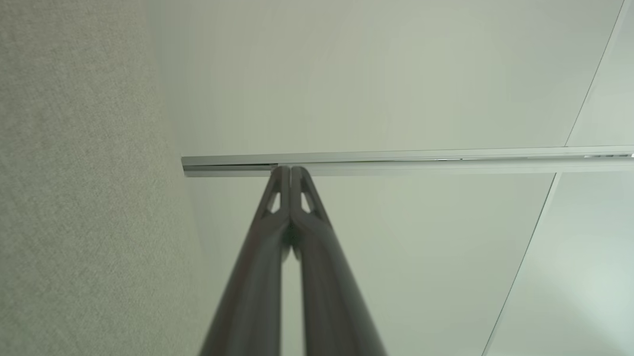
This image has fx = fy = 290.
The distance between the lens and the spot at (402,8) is 58.1 centimeters.
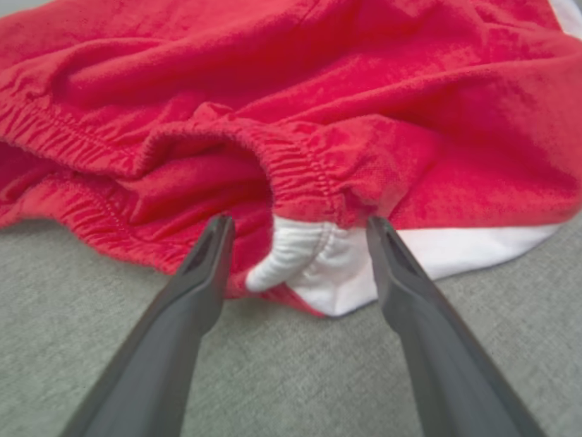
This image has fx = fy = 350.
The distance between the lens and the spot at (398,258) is 8.7 centimeters.
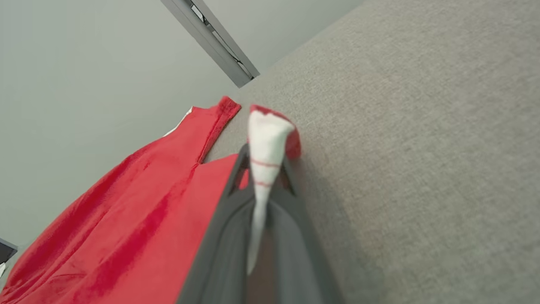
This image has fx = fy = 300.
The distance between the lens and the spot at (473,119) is 15.1 centimeters.
